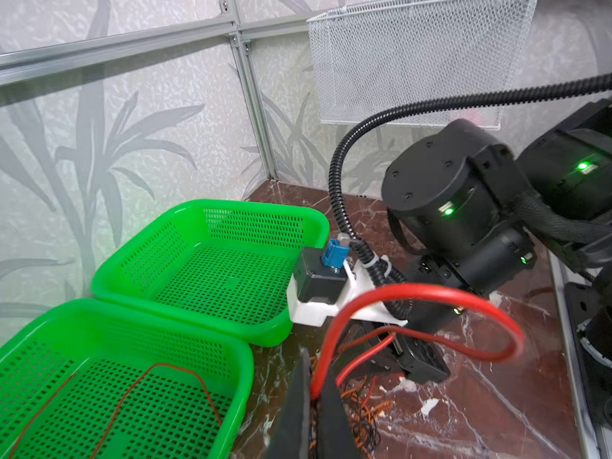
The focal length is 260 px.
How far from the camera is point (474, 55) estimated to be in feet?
1.329

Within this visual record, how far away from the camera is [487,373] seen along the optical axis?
0.339 m

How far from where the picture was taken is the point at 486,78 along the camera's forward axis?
0.412m

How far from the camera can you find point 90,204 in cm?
48.2

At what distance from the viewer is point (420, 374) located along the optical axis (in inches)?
7.63

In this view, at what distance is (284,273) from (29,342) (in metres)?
0.389

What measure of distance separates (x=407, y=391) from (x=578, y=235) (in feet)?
0.910

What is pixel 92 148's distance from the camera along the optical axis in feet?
1.539

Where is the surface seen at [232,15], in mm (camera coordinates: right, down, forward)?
(-174, -479, 620)

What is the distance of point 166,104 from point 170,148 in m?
0.084

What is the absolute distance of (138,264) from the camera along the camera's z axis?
51.0 cm

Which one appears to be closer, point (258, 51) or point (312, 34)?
point (312, 34)

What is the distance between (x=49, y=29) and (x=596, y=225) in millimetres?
668

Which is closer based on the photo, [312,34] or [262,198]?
[312,34]

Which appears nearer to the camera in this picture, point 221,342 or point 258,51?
point 221,342

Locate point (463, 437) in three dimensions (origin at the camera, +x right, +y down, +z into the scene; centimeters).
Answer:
(18.6, 22.9, 29.8)

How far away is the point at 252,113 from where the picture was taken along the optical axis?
30.07 inches

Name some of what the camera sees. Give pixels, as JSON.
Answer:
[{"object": "red cable", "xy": [445, 292]}]
